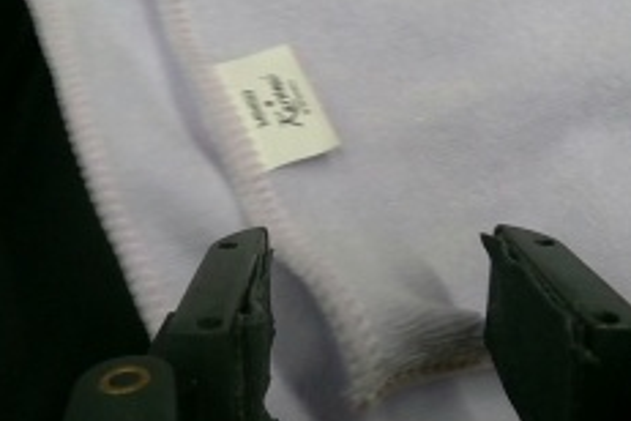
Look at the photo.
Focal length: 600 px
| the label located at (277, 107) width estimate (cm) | 2.1 |
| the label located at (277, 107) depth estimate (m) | 0.163 |
